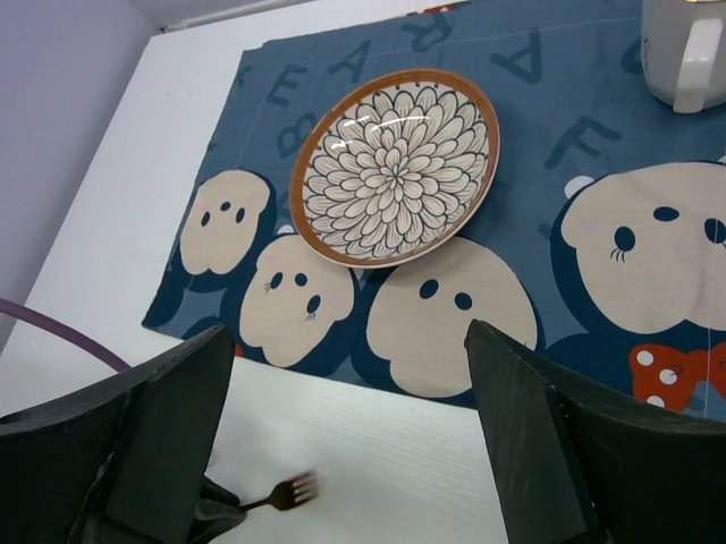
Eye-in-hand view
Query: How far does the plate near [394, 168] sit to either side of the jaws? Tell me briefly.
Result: Roughly 1.4 inches to the right for the plate near [394, 168].
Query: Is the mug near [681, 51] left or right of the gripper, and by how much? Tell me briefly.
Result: Best guess: 8.0 inches to the right.
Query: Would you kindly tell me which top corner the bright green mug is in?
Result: Top right, but it's white
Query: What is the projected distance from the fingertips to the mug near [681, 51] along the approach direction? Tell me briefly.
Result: Close to 8.0 inches.
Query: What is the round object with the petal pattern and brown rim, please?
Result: A plate
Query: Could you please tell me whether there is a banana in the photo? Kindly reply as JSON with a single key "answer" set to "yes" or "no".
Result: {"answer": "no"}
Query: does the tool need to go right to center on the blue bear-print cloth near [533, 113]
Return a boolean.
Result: true
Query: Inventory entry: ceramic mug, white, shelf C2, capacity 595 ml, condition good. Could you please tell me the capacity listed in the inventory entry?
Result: The listed capacity is 595 ml.
